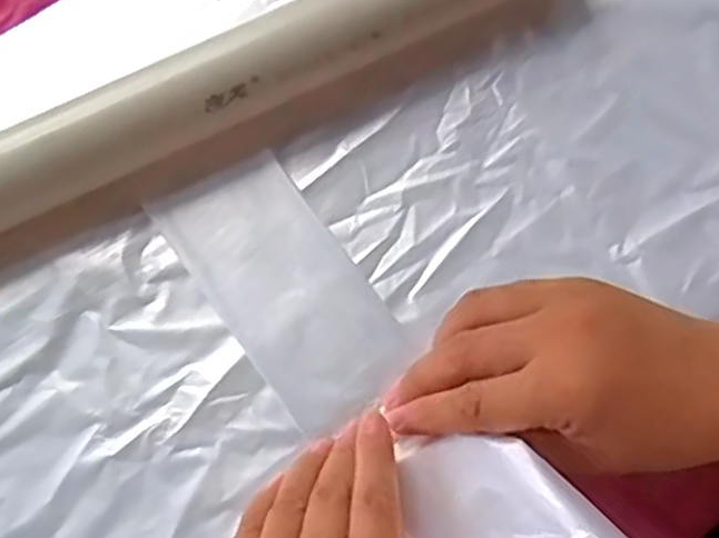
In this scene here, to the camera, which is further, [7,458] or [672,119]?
[672,119]

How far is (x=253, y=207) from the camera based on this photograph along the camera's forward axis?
355mm

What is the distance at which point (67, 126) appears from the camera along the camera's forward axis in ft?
1.051

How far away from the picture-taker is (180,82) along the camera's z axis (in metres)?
0.328

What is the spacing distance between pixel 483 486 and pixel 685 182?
0.590ft

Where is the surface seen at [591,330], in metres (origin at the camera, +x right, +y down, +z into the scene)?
(0.081, 0.022, 0.288)

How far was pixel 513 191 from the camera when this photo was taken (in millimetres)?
370

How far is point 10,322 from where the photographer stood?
13.05 inches

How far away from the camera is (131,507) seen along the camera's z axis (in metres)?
0.317

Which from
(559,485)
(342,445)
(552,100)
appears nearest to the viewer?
(559,485)

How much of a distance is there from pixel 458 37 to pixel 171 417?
0.214m

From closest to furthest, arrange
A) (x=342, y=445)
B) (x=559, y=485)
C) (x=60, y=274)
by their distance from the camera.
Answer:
(x=559, y=485) < (x=342, y=445) < (x=60, y=274)

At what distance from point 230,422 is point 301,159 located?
12.4 cm

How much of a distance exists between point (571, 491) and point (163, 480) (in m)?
0.162

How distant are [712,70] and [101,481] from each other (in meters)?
0.336

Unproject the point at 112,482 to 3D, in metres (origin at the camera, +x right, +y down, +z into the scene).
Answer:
(-0.104, 0.090, 0.320)

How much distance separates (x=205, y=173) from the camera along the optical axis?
357mm

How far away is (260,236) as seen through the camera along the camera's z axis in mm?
352

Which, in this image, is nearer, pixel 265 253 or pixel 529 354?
pixel 529 354

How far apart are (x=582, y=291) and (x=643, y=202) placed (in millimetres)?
93

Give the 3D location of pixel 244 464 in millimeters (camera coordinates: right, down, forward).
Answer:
(-49, 82, 325)

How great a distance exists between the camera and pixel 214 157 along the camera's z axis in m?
0.358

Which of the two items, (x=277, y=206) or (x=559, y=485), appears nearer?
(x=559, y=485)
